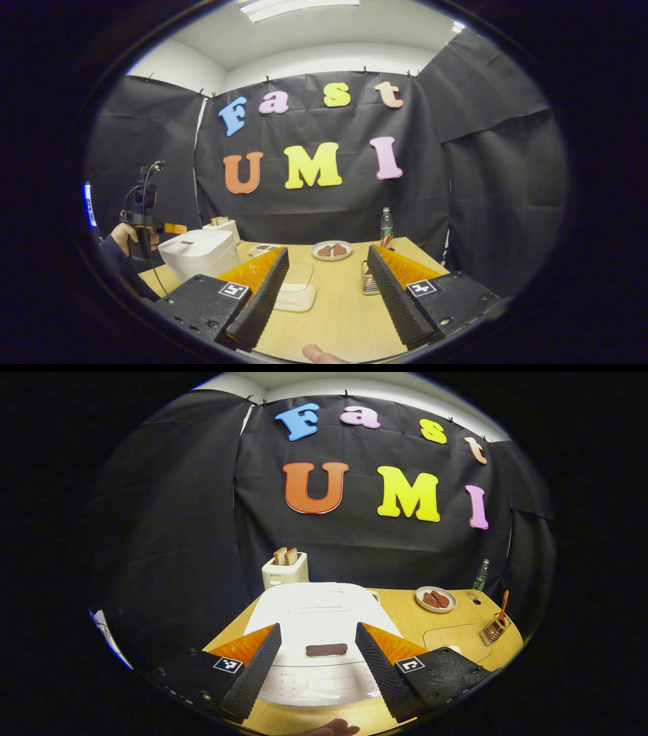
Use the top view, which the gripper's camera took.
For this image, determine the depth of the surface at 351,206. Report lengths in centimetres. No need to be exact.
The depth is 94 cm.
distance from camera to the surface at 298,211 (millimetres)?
964 mm from the camera.
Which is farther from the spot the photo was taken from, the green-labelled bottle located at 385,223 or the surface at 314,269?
I'd go with the green-labelled bottle located at 385,223.
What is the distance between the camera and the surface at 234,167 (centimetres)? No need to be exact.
Its depth is about 95 cm.
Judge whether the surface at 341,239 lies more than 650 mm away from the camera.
yep
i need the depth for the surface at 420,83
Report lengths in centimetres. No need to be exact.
Approximately 96 cm.
